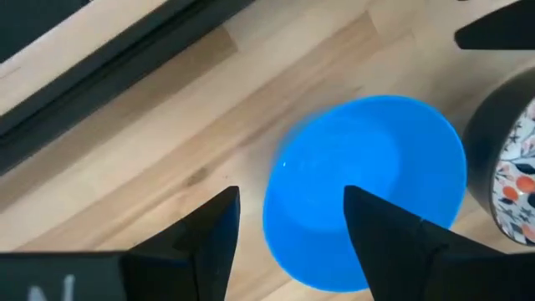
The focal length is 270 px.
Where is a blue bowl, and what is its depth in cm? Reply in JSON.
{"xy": [379, 145], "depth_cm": 18.2}
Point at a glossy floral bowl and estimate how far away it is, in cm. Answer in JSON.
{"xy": [498, 139], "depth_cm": 14.9}
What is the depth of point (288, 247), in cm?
16.1
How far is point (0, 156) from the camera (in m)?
0.133
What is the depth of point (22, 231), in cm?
16.0
